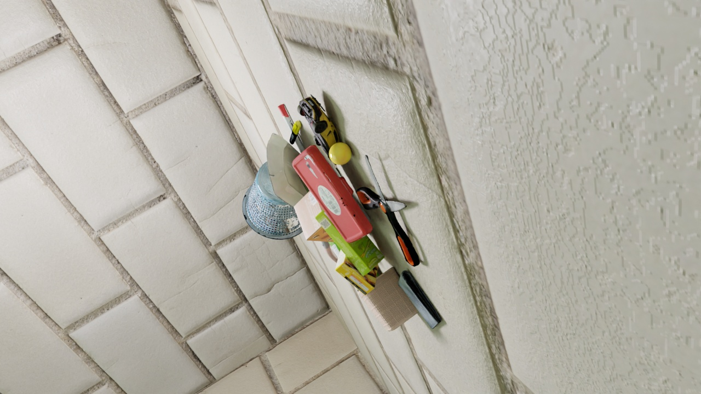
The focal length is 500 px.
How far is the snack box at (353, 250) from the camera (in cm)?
104.6
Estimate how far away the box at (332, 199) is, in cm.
98.8
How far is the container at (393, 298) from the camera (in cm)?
110.3
